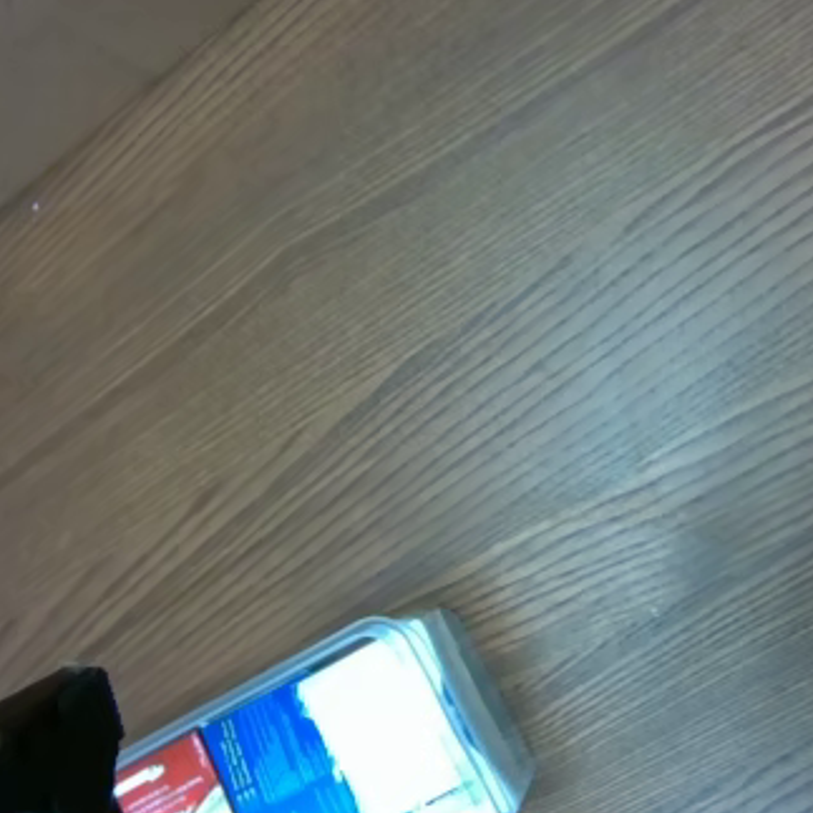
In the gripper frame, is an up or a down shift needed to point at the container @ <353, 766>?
Shift down.
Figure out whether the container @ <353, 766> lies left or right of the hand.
Hmm, left.
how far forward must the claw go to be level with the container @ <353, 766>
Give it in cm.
Roughly 24.4 cm.
